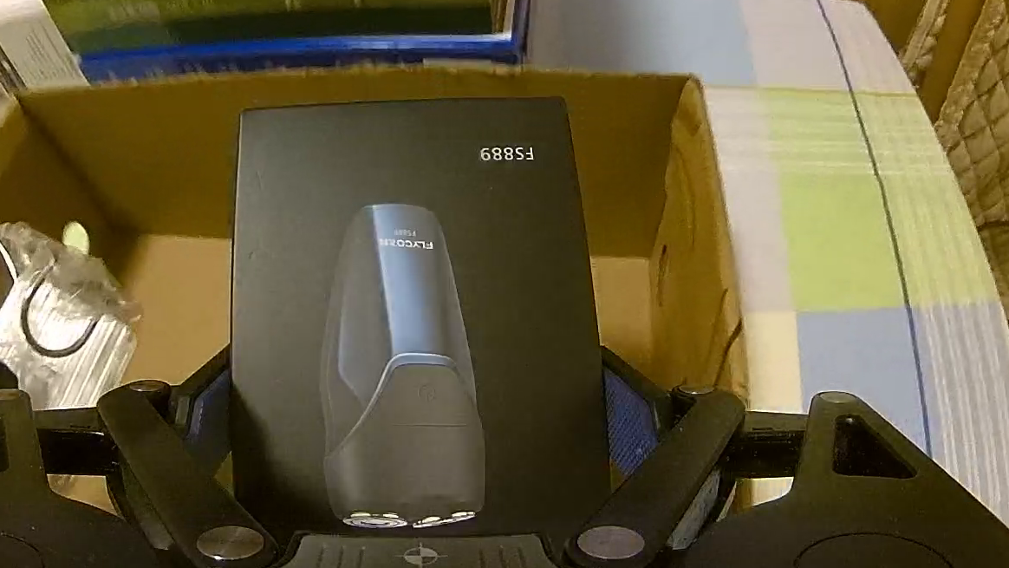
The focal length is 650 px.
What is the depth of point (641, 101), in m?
0.243
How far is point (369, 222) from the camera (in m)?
0.127
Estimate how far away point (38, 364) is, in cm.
17.7
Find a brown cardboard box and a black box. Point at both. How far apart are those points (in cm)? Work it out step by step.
Brown cardboard box: at (134, 161), depth ~ 32.9 cm
Black box: at (413, 365), depth ~ 11.7 cm
Difference in the image plane ~ 16.1 cm
Depth difference = 32.9 - 11.7 = 21.2 cm
Total distance = sqrt(difference in the image plane**2 + depth difference**2) = sqrt(16.1**2 + 21.2**2) = 26.6 cm
